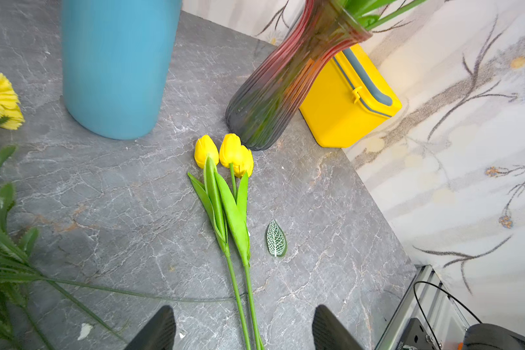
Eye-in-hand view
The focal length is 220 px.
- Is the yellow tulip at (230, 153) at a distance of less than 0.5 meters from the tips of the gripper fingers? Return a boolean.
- true
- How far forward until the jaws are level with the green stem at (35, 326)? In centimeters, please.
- Estimated 3.7 centimeters.
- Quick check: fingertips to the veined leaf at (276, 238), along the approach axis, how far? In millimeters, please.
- Around 196 millimeters to go.
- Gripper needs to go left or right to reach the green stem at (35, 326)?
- Left!
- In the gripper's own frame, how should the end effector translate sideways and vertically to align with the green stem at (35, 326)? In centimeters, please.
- It's 14.8 centimeters left and 6.2 centimeters down in the gripper's frame.
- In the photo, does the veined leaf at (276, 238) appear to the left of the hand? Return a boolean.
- false
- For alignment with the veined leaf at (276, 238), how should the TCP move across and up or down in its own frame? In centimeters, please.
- Move 5.2 centimeters right and 11.2 centimeters down.
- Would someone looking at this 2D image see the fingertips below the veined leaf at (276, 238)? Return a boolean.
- True.
